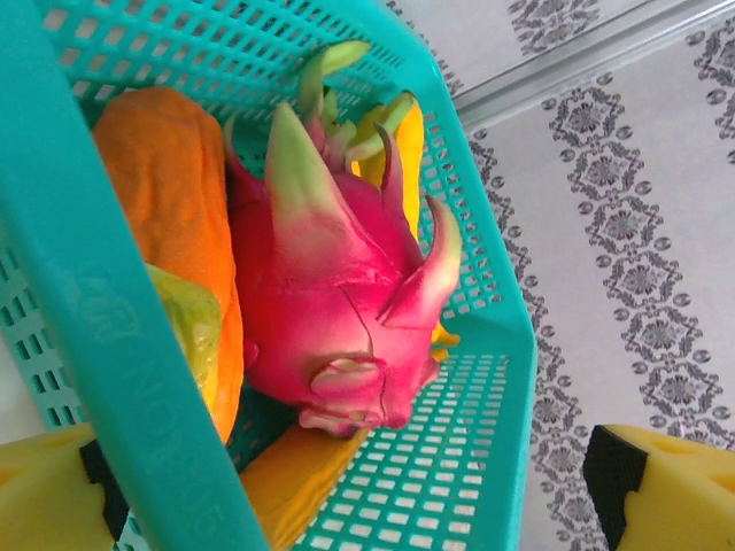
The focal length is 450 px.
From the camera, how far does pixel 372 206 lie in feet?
0.624

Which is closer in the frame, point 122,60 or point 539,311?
point 122,60

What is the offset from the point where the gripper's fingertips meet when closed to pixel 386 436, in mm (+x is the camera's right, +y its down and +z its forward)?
(14, 55, 162)

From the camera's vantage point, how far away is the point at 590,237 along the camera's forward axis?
0.481 metres

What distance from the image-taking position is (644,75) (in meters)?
0.443

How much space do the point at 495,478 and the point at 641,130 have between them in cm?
40.3

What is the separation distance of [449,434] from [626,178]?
0.360 meters

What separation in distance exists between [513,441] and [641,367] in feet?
1.036

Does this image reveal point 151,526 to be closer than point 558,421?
Yes

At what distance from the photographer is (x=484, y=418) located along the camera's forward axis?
265 mm

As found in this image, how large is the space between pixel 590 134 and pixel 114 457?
0.522 metres

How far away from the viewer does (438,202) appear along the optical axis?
0.650 feet

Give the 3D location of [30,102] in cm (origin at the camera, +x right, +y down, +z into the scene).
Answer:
(-4.9, -2.6, 6.7)

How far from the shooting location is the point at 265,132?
270mm

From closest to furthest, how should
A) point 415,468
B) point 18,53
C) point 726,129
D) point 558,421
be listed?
point 18,53, point 415,468, point 726,129, point 558,421

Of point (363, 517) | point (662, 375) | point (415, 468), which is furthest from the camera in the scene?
point (662, 375)

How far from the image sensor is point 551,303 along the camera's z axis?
50.6cm

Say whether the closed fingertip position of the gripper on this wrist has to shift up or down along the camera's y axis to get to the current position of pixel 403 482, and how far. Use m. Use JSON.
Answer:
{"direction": "down", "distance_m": 0.064}

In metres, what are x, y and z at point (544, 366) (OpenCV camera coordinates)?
(0.212, 0.100, 0.516)

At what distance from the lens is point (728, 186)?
0.424m

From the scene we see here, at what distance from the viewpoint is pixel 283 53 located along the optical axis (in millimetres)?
229

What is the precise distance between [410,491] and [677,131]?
0.439m

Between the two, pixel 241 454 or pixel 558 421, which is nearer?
pixel 241 454

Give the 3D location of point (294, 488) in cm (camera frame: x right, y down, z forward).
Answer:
(-2.6, 8.2, 17.7)

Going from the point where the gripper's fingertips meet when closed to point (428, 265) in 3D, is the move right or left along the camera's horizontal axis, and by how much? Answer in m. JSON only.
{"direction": "right", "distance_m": 0.028}

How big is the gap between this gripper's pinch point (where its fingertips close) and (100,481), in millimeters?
50
